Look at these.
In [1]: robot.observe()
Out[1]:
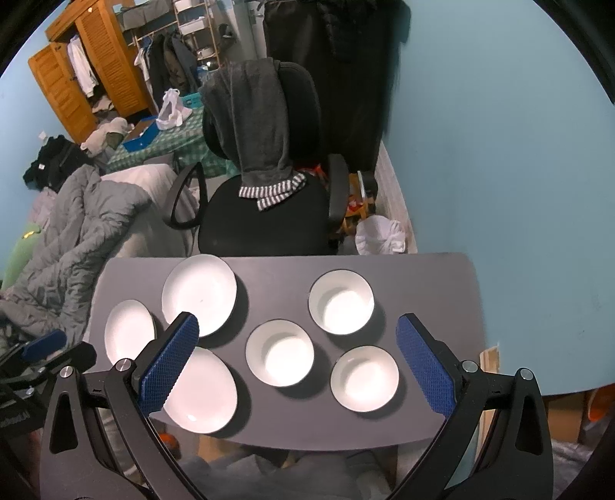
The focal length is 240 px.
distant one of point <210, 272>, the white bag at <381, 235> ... the white bag at <381, 235>
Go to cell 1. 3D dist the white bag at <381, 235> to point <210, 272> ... 635mm
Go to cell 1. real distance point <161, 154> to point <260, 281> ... 1475mm
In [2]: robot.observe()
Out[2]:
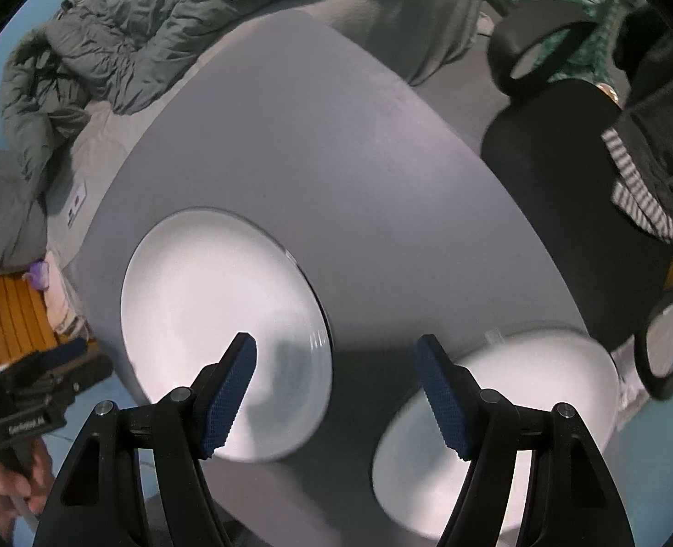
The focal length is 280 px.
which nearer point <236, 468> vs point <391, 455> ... point <391, 455>
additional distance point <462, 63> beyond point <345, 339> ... 565mm
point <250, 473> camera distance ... 199mm
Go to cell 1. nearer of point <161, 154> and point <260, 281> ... point <260, 281>
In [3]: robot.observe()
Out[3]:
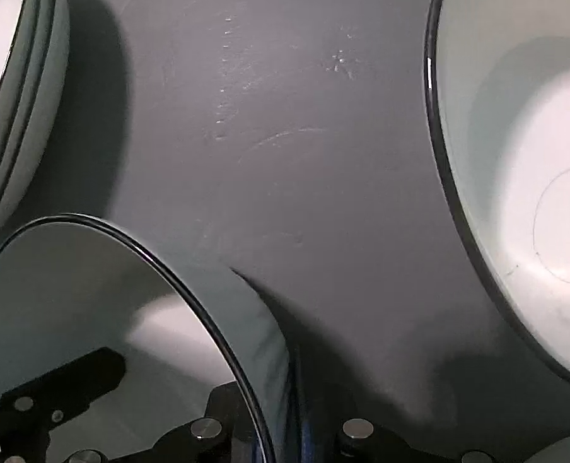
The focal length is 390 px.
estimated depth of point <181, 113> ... 157mm
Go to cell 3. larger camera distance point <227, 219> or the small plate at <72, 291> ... point <227, 219>
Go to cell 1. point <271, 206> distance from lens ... 834mm
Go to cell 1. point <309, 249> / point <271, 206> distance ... 221mm
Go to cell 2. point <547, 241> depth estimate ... 338mm
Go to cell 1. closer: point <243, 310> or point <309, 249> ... point <243, 310>
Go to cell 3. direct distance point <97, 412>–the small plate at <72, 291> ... 53mm
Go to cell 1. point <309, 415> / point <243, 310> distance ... 237mm
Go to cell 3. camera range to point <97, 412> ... 133mm
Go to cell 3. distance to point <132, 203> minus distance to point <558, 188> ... 55mm
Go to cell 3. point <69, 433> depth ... 119mm
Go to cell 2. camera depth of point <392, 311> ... 164mm
